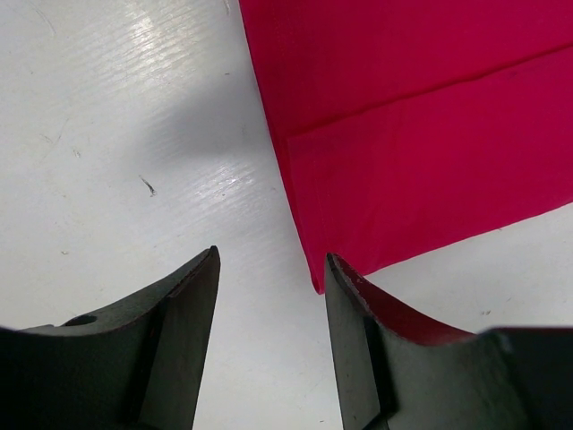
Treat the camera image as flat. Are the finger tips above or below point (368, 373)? above
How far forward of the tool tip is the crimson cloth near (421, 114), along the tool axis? 94 millimeters
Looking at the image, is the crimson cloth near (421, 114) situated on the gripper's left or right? right
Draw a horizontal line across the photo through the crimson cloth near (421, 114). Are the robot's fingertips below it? yes
